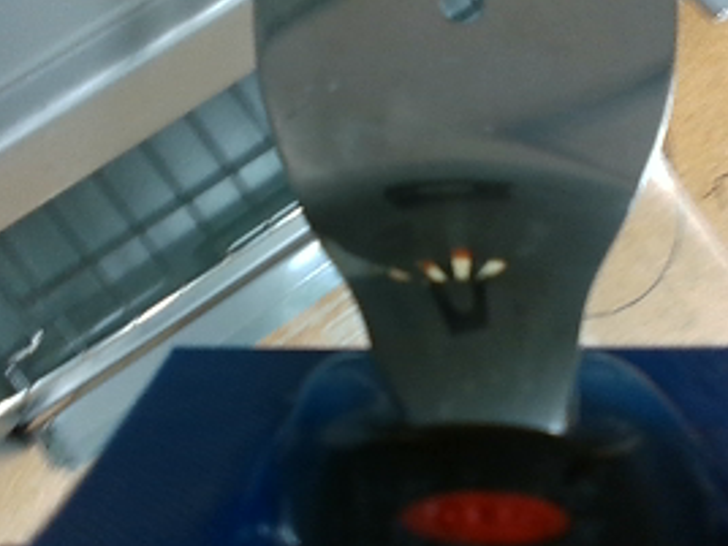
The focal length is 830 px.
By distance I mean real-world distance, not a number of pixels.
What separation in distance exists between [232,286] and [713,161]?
27.0 cm

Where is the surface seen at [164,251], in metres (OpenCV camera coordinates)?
(-0.068, -0.007, 0.287)

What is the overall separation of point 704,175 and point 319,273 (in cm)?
22.7

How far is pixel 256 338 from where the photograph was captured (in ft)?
1.103

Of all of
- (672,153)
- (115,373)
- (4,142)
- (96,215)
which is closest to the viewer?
(4,142)

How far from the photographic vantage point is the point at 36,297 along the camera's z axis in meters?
0.272

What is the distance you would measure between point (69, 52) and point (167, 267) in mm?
133

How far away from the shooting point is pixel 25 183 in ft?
0.562

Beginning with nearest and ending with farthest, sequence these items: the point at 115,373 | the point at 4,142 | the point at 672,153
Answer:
the point at 4,142
the point at 115,373
the point at 672,153

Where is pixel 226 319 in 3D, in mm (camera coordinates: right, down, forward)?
(-54, 18, 331)

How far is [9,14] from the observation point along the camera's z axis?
162 mm

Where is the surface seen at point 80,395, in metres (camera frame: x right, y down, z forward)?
(-0.108, 0.046, 0.320)

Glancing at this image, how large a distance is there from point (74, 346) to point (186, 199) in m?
0.060

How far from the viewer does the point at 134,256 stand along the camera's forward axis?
0.283 metres

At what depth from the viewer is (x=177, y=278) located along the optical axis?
0.293 meters

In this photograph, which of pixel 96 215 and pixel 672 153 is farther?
pixel 672 153

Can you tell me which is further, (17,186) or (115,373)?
(115,373)

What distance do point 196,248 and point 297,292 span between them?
59mm

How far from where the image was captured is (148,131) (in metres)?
0.181

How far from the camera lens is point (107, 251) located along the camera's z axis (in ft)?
0.915

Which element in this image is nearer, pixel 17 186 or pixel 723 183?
pixel 17 186

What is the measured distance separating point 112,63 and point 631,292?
0.324 meters

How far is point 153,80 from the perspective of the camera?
171mm
